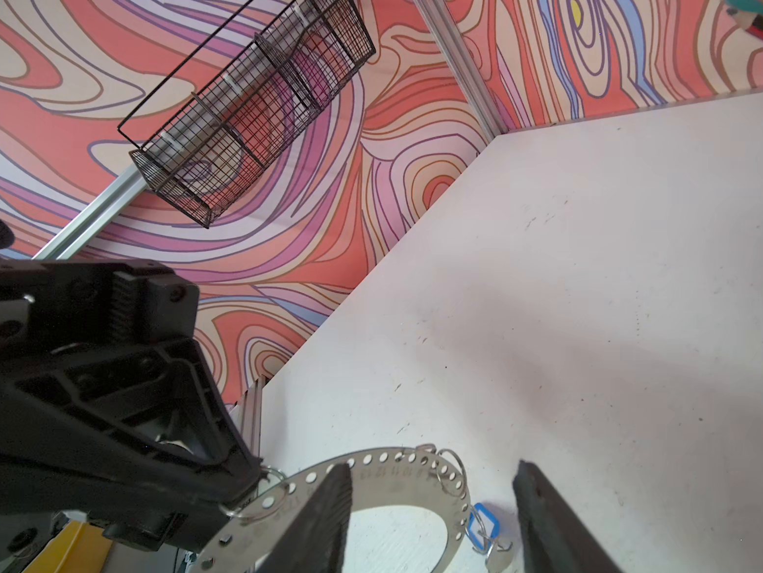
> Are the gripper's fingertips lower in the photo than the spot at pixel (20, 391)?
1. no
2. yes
2.
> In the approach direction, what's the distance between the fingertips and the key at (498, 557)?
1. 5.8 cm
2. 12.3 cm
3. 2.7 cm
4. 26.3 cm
1.
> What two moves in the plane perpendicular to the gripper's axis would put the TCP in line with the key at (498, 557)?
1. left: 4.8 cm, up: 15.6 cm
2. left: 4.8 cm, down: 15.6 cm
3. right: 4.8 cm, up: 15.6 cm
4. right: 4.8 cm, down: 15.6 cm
4.
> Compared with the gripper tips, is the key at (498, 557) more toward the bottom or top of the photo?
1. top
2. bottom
2.
